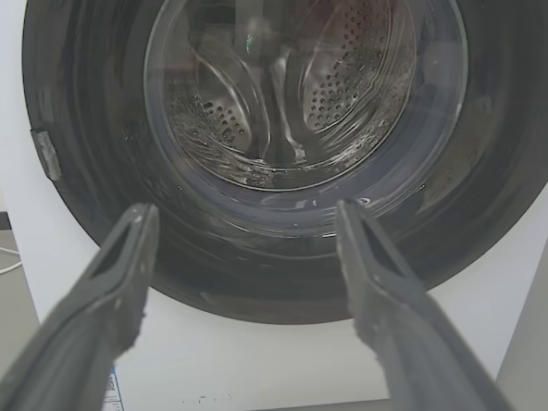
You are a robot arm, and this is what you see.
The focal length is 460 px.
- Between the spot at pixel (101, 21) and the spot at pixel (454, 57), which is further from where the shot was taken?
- The spot at pixel (454, 57).
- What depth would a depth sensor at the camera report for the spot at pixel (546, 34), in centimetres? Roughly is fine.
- 38 cm, roughly.
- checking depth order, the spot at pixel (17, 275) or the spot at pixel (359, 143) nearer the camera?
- The spot at pixel (359, 143), it seems.
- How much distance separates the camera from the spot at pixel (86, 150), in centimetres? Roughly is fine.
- Maybe 40 cm.
